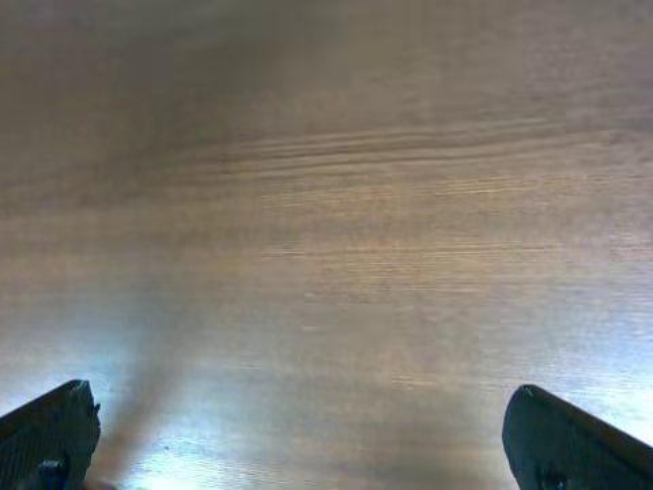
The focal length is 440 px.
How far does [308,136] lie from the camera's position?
39.4cm

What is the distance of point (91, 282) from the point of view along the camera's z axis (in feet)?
1.507

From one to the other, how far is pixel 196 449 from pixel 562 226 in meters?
0.375

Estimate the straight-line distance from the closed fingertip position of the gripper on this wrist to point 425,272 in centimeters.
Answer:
28.1

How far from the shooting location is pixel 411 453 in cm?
36.1

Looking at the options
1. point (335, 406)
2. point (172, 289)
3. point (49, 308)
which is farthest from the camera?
point (49, 308)

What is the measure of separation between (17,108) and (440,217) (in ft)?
1.642

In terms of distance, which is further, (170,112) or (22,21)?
(22,21)

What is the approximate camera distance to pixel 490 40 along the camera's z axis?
353mm

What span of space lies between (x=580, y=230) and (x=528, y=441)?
0.287 meters

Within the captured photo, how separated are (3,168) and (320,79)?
401mm

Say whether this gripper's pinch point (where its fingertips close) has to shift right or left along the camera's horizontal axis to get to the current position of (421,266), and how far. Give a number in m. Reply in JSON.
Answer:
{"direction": "right", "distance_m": 0.082}

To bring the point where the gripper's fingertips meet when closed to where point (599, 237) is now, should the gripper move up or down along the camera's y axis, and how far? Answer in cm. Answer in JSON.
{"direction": "up", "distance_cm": 4.0}

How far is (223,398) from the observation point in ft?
1.346

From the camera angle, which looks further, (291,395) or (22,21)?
(22,21)

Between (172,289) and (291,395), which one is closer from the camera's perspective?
(291,395)

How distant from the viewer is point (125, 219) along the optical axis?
0.449 metres

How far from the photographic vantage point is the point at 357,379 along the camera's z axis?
0.375m

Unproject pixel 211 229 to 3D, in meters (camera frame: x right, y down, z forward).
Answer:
(-0.111, -0.015, 0.420)

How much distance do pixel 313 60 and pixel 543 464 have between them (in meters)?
0.376

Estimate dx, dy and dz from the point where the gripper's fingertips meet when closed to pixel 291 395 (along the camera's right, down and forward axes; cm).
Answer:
(-2.6, 9.9, 29.7)

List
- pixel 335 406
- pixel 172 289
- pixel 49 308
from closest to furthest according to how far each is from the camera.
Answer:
1. pixel 335 406
2. pixel 172 289
3. pixel 49 308

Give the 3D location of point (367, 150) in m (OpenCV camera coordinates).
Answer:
(0.035, -0.080, 0.378)

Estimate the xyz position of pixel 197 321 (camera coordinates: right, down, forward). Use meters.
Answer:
(-0.125, 0.074, 0.421)

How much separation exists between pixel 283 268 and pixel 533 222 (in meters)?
0.206

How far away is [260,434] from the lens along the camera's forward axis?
399mm

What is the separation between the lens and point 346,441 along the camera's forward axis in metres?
0.377
